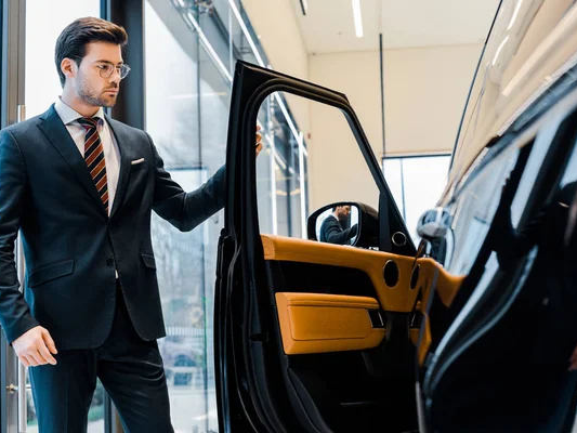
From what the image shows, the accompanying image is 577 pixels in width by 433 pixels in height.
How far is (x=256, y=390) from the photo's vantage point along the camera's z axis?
65.2 inches

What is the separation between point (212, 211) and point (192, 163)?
1934mm

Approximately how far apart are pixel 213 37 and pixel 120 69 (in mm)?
2702

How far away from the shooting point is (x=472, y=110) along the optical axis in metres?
1.36

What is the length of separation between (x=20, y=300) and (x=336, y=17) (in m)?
7.39

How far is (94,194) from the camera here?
173 cm

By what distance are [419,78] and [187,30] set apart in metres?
5.82

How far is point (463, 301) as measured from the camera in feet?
3.27

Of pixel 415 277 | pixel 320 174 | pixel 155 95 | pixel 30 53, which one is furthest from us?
pixel 320 174

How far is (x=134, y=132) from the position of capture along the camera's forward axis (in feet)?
6.39

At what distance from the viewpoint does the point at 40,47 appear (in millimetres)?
2582

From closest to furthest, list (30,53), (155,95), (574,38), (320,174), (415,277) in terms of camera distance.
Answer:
(574,38) → (415,277) → (30,53) → (155,95) → (320,174)

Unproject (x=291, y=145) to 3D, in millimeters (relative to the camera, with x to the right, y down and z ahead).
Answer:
(32, -701, 7942)

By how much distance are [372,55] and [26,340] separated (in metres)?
8.43

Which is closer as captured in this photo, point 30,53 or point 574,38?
point 574,38

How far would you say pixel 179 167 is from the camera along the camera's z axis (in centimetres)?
365

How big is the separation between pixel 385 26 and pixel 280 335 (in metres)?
7.63

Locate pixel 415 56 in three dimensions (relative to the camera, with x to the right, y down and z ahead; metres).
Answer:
(1.50, -1.89, 9.51)

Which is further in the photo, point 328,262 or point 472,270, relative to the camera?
point 328,262

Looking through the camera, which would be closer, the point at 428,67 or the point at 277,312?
the point at 277,312

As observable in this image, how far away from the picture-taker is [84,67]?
1812 millimetres

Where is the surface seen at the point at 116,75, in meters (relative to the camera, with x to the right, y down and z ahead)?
(-0.40, -0.33, 1.84)

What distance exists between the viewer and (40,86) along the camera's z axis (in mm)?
2551
